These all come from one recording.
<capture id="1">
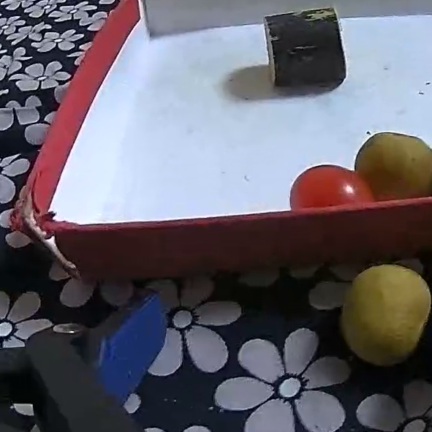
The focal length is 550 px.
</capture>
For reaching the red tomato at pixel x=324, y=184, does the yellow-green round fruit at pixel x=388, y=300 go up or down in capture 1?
Up.
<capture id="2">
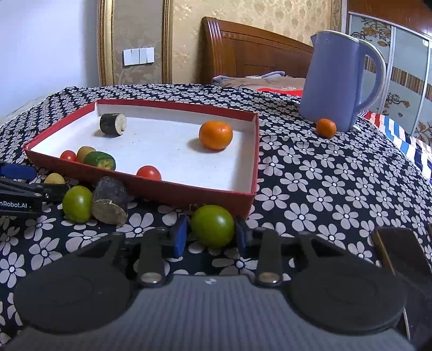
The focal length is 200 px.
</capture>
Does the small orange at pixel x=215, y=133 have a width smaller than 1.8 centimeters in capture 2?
No.
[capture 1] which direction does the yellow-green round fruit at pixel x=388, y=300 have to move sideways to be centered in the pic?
Left.
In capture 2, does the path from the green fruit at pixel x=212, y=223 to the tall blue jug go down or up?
Up.
